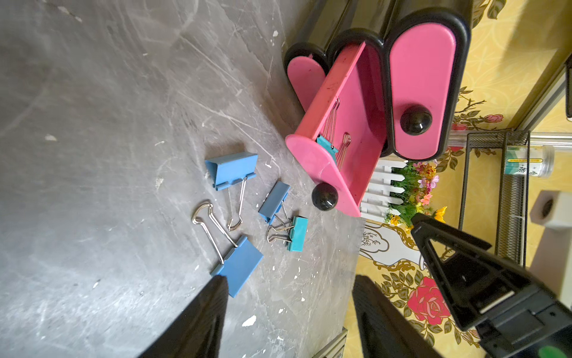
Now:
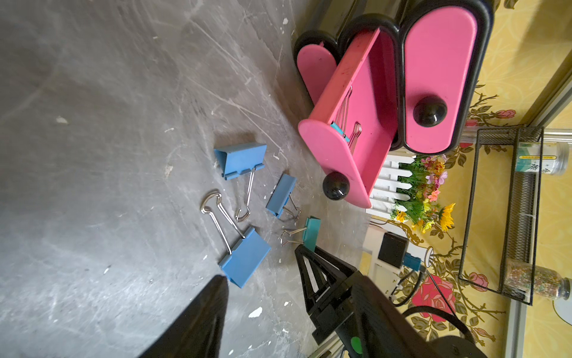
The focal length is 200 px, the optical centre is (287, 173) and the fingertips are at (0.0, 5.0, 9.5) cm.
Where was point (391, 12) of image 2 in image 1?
[376, 26]
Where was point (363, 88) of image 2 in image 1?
[351, 98]
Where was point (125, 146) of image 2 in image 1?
[115, 161]
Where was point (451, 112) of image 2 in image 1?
[436, 120]
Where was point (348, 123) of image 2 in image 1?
[336, 134]
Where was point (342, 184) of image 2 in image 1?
[330, 195]
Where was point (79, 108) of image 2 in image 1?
[69, 125]
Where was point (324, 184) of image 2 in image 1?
[313, 195]
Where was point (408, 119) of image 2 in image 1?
[396, 128]
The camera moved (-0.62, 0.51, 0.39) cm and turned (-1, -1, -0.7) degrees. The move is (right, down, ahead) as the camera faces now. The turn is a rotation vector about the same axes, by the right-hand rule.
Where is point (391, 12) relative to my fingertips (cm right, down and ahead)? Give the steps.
Match in image 1: (376, 26)
Lens distortion: small
With the camera's turn undone = (376, 26) rotated by (1, 1, 0.7) degrees = (383, 20)
Disparity in x = 383 - 391 = -8 px, too small to triangulate
Depth by eye ~ 19.7 cm
Right of the camera ~ 10.4 cm
Down from the camera ~ -15.0 cm
From the fingertips = (right, down, depth) - fingertips = (10.4, -15.0, 19.7) - (0.0, 5.0, 9.5) = (10.4, -20.0, 10.2) cm
Between the fingers? no
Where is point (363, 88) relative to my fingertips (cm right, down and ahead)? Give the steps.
Match in image 1: (351, 98)
Lens distortion: small
With the camera's turn undone = (351, 98) rotated by (1, 1, 0.7) degrees = (356, 94)
Disparity in x = 356 - 363 = -7 px, too small to triangulate
Depth by eye ~ 26.5 cm
Right of the camera ~ 10.1 cm
Down from the camera ~ -10.6 cm
From the fingertips = (right, down, depth) - fingertips = (10.1, -10.6, 26.5) - (0.0, 5.0, 9.5) = (10.1, -15.6, 17.0) cm
Between the fingers? no
